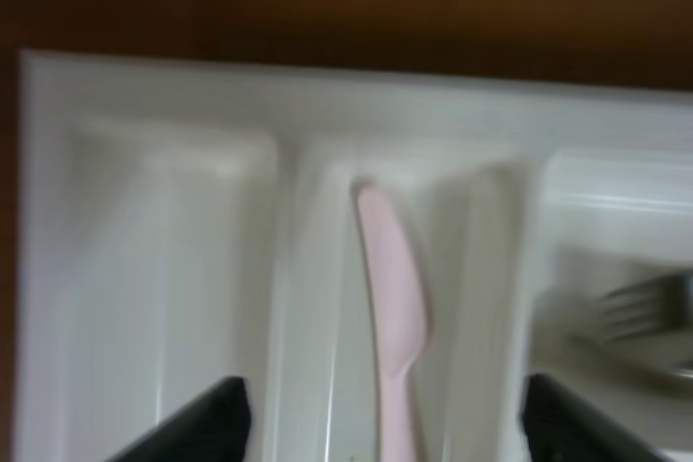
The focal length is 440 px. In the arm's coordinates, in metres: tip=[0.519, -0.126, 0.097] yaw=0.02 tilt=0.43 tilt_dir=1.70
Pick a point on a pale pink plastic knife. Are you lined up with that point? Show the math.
Pale pink plastic knife: at (398, 310)
Spot straight below the gripper: (399, 314)
Offset right in the picture ≈ 0.000 m
Offset up in the picture ≈ 0.002 m
Picture right, in the arm's axes = (cos(yaw), sin(yaw)) = (cos(0.02), sin(0.02)) = (1.000, 0.020)
Picture up, in the arm's axes = (-sin(yaw), cos(yaw)) = (-0.020, 1.000)
Move = offset right · picture right + offset up · picture up = 0.000 · (1.000, 0.020) + 0.002 · (-0.020, 1.000) = (0.000, 0.002) m
Target = tip + move = (0.519, -0.126) + (0.000, 0.002) = (0.519, -0.124) m
Distance to move = √(0.000² + 0.002²) = 0.002 m
Lined up (within 0.02 m)? 0.002 < 0.02, so yes
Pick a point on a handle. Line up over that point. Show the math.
Handle: at (398, 458)
Spot straight below the gripper: (399, 314)
Offset right in the picture ≈ 0.001 m
Offset up in the picture ≈ -0.066 m
Picture right, in the arm's axes = (cos(yaw), sin(yaw)) = (cos(0.02), sin(0.02)) = (1.000, 0.020)
Picture up, in the arm's axes = (-sin(yaw), cos(yaw)) = (-0.020, 1.000)
Move = offset right · picture right + offset up · picture up = 0.001 · (1.000, 0.020) + (-0.066) · (-0.020, 1.000) = (0.002, -0.066) m
Target = tip + move = (0.519, -0.126) + (0.002, -0.066) = (0.521, -0.192) m
Distance to move = √(0.002² + (-0.066)²) = 0.066 m
Lined up to begin with (within 0.02 m)? 0.066 ≥ 0.02, so no
